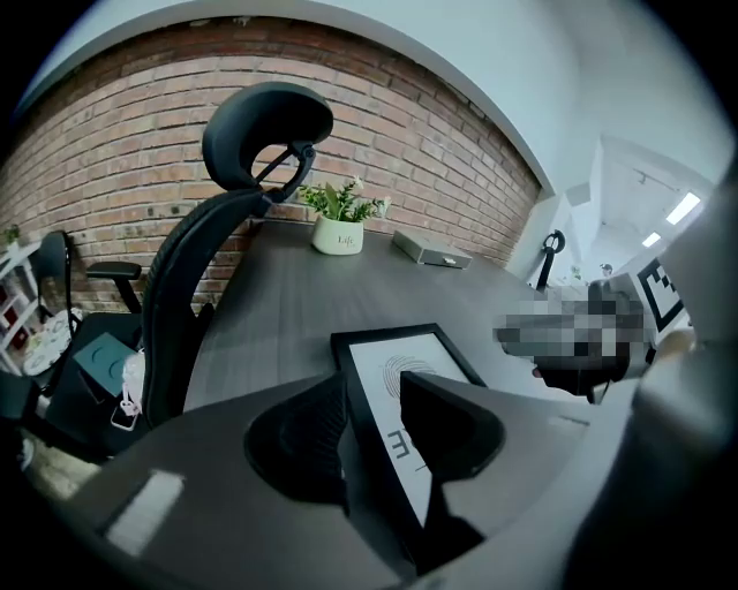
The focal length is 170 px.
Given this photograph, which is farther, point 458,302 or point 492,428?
point 458,302

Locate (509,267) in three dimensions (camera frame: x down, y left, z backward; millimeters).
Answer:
(-207, -1151, -1236)

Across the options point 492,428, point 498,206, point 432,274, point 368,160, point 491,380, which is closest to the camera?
point 492,428

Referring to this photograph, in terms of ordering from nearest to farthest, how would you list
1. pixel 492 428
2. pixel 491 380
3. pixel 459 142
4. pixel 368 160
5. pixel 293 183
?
pixel 492 428
pixel 491 380
pixel 293 183
pixel 368 160
pixel 459 142

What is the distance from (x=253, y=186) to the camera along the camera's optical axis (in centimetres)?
19.9

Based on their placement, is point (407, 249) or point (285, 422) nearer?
point (285, 422)

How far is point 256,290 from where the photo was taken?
21.8 cm

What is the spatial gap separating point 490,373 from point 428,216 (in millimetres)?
698

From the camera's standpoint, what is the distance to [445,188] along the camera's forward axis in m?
0.67

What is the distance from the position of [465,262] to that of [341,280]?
0.46 meters

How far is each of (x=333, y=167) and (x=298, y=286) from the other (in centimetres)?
45.5

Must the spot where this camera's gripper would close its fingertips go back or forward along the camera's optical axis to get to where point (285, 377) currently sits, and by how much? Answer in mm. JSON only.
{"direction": "forward", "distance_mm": 25}

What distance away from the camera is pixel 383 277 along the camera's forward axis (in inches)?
13.88

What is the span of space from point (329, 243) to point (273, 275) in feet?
0.49

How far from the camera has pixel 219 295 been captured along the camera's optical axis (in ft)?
1.79

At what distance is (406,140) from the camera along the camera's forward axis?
498 mm

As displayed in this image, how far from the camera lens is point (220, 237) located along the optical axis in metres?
0.11

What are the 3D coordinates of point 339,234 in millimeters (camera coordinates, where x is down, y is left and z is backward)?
(-126, 70, -364)

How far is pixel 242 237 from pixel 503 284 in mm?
962

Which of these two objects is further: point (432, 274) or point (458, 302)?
point (432, 274)

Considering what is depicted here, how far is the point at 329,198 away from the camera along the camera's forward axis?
14.02 inches

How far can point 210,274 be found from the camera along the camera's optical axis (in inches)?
19.29

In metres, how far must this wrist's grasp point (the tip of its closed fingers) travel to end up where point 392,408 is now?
0.05

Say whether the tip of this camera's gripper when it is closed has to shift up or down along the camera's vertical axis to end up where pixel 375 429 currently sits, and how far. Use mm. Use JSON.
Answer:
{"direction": "down", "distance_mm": 50}

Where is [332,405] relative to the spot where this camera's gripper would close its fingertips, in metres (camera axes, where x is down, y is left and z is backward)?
(0.011, 0.031, 0.022)

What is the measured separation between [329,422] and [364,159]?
2.183 ft

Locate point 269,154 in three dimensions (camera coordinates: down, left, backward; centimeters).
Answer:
(-40.6, 30.2, -38.8)
